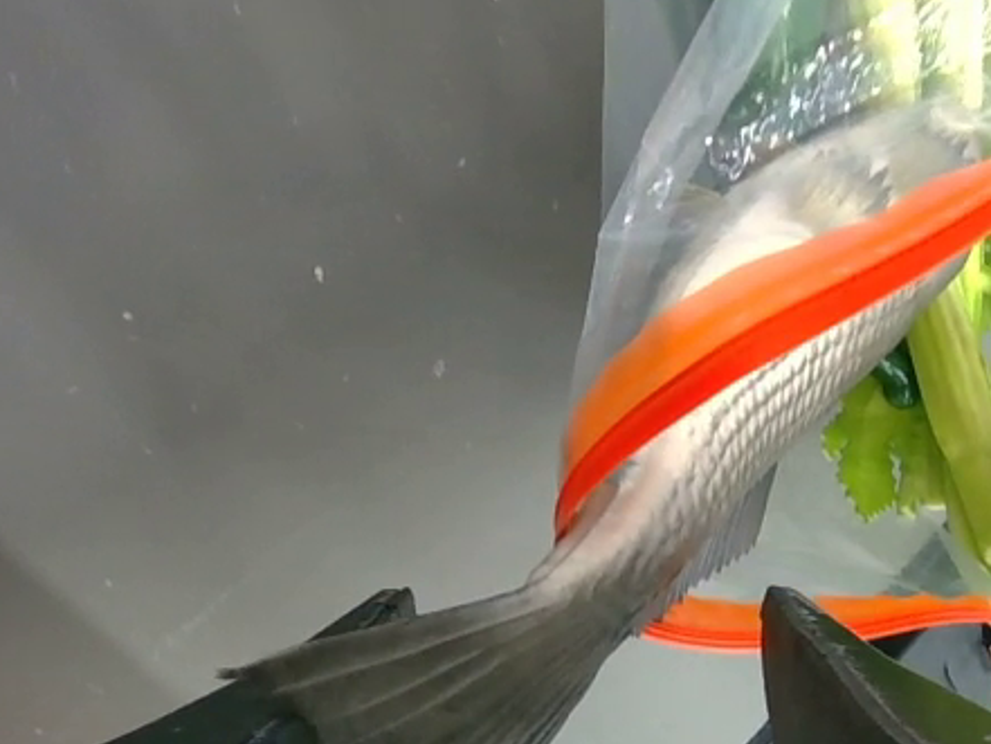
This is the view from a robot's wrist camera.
If something is placed just left of the grey fish at pixel 461,693 in the picture, is it on the side of the grey fish at pixel 461,693 that faces the orange zip strip at pixel 789,295? Answer: no
Putting the grey fish at pixel 461,693 into the spot the orange zip strip at pixel 789,295 currently occupies means moving it which way in the image, right or left? Answer: right
